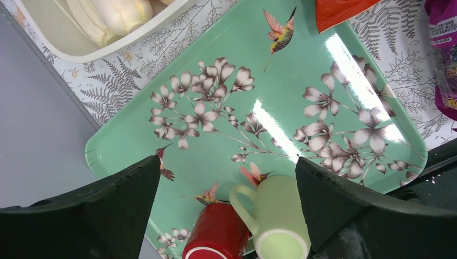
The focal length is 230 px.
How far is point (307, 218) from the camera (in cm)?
12.4
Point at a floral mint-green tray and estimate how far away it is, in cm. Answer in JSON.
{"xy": [239, 116], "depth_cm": 33.1}
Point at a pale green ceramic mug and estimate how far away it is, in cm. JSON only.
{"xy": [275, 222], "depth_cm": 26.0}
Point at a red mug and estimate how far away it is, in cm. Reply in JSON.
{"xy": [219, 236], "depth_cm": 31.5}
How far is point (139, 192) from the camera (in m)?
0.12
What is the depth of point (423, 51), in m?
0.27
